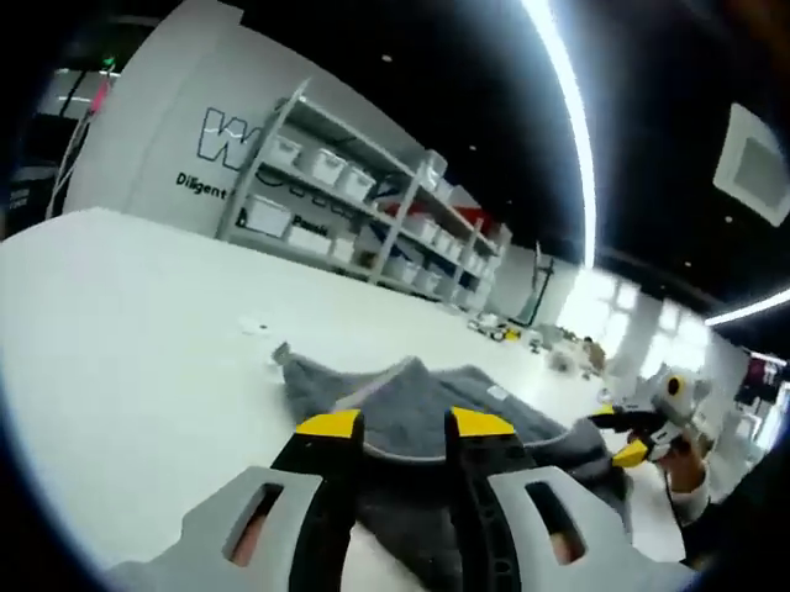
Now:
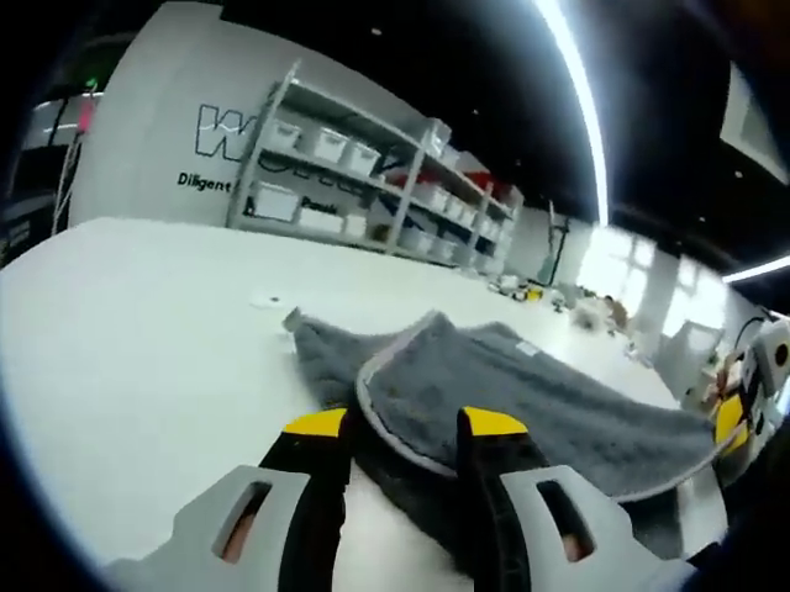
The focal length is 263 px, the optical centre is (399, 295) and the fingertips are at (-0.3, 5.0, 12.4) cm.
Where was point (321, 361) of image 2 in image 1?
[307, 399]
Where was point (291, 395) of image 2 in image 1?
[277, 426]
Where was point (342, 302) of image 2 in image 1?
[325, 334]
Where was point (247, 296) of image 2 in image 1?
[236, 320]
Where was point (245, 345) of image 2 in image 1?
[235, 372]
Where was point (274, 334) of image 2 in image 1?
[262, 364]
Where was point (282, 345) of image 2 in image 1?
[269, 376]
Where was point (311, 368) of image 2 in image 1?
[298, 404]
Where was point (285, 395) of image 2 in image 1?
[271, 425]
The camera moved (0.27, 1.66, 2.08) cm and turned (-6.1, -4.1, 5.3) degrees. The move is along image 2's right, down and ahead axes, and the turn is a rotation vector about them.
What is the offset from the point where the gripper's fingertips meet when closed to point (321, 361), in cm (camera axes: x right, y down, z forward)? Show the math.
Same point in image 1: (307, 399)
Lens distortion: too large to triangulate
Estimated depth ~ 17.8 cm
Right of the camera ~ -5.6 cm
Down from the camera ~ 4.8 cm
Offset = (right, down, depth) - fingertips = (-5.6, 4.8, 17.8) - (-0.3, 5.0, 12.4) = (-5.3, -0.2, 5.4) cm
Is that point where the fingertips would close? no
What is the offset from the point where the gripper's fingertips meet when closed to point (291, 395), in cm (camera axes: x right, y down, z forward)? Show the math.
Same point in image 1: (277, 426)
Lens distortion: too large to triangulate
Estimated depth ~ 15.0 cm
Right of the camera ~ -6.9 cm
Down from the camera ~ 6.4 cm
Offset = (right, down, depth) - fingertips = (-6.9, 6.4, 15.0) - (-0.3, 5.0, 12.4) = (-6.6, 1.4, 2.6) cm
Is that point where the fingertips would close? no
